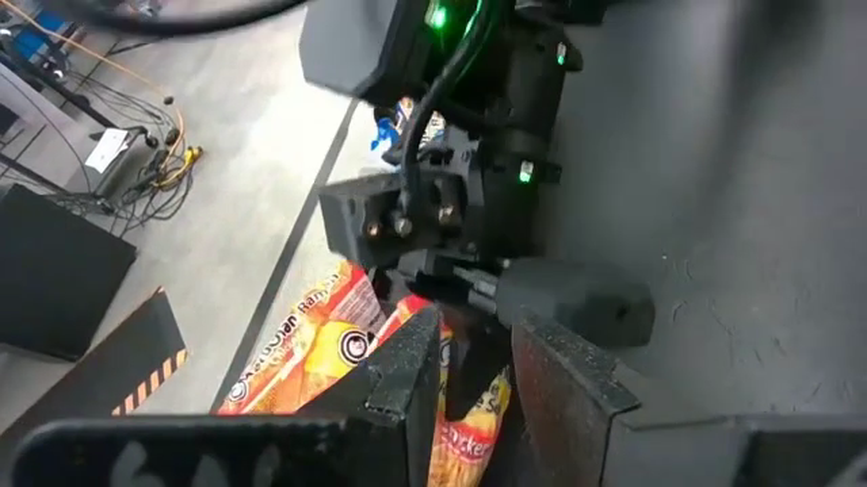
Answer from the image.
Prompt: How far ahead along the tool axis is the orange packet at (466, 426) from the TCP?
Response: That'd be 3.7 inches.

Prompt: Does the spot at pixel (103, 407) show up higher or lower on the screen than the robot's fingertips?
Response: In the image, the spot at pixel (103, 407) appears lower than the robot's fingertips.

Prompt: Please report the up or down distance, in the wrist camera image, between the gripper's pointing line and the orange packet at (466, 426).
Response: Looks like 4.6 inches down.

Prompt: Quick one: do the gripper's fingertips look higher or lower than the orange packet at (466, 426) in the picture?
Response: The gripper's fingertips are higher in the picture.

